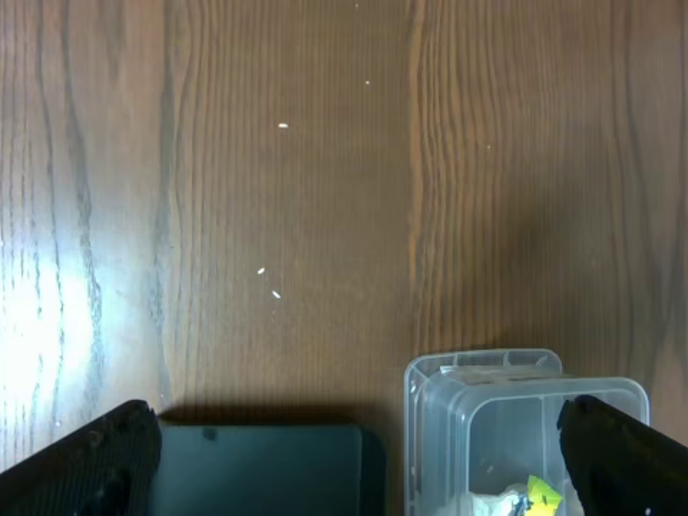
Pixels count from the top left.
**Question:** Less than 15cm from the camera: is that where the spot at pixel (x=261, y=238) is?
**Answer:** no

**Question:** Find the distance between the spot at pixel (x=49, y=88) and the camera. I need it in centimetres. Round it. Reply in plain English.
**Answer:** Looking through the camera, the spot at pixel (x=49, y=88) is about 34cm away.

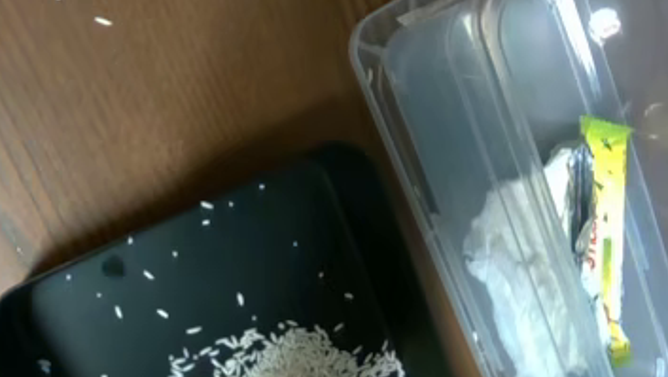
**Question:** Less than 20cm from the camera: is that where the spot at pixel (x=254, y=71) is?
**Answer:** no

**Question:** Find the distance between the spot at pixel (x=619, y=137) and the camera. I need it in centimetres. Round it. Reply in plain English.
**Answer:** Looking through the camera, the spot at pixel (x=619, y=137) is about 36cm away.

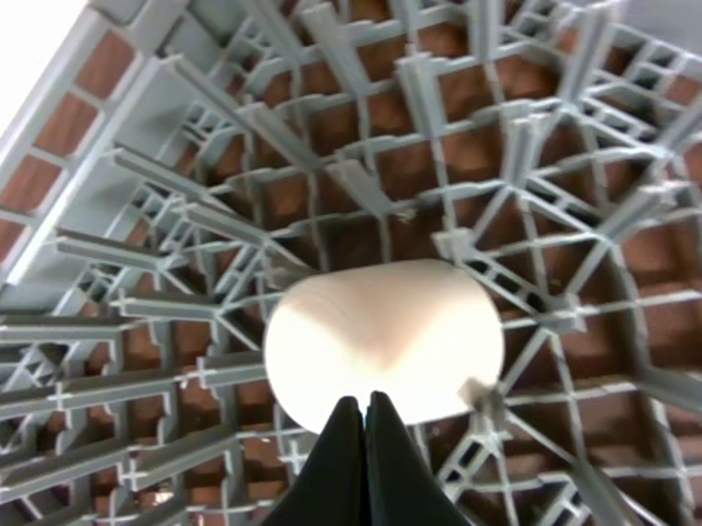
**Question:** Less than 11cm from the camera: is that where the spot at pixel (x=356, y=301) is?
**Answer:** no

**Question:** Find the distance between the spot at pixel (x=259, y=444) and the camera. I need it in centimetres. Round it. Reply in plain English.
**Answer:** Looking through the camera, the spot at pixel (x=259, y=444) is about 28cm away.

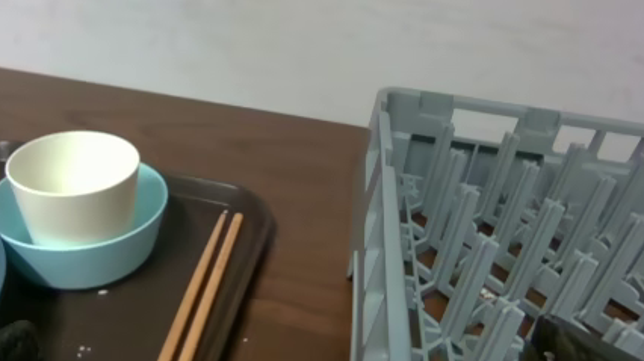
**Question:** Less than 35cm from the camera: is that where the spot at pixel (x=421, y=86) is?
**Answer:** no

**Question:** Find the distance between the spot at pixel (x=312, y=58) and the camera. I need it in centimetres. Round it. Reply in plain English.
**Answer:** Looking through the camera, the spot at pixel (x=312, y=58) is about 59cm away.

